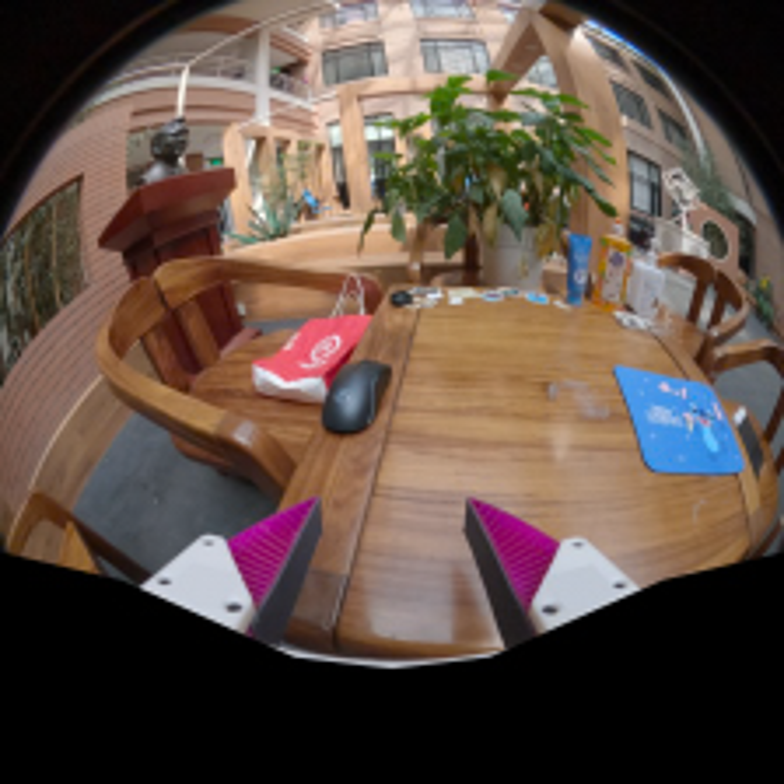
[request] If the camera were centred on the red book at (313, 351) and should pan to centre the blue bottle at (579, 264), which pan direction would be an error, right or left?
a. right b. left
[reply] b
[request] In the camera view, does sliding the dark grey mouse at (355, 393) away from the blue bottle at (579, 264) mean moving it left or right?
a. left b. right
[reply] a
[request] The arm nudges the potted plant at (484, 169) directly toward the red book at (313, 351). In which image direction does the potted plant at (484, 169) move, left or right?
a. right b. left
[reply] b
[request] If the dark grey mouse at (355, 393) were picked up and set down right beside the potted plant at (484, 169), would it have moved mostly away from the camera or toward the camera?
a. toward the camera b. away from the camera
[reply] b
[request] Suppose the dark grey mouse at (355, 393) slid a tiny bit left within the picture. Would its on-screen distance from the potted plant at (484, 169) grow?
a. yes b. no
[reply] a
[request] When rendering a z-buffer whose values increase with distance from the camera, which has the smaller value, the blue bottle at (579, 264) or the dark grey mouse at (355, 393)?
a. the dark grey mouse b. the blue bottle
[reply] a
